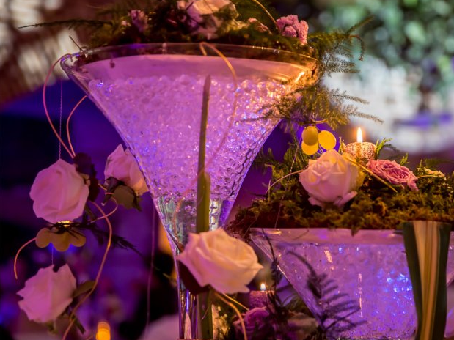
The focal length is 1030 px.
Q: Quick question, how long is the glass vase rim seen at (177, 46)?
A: roughly 25.1 cm
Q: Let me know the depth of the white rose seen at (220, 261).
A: roughly 92.1 cm
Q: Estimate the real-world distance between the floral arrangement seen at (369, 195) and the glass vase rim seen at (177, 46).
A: roughly 24.2 cm
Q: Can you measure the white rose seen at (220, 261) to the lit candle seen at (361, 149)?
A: roughly 27.0 cm
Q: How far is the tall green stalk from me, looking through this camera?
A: roughly 100.9 cm
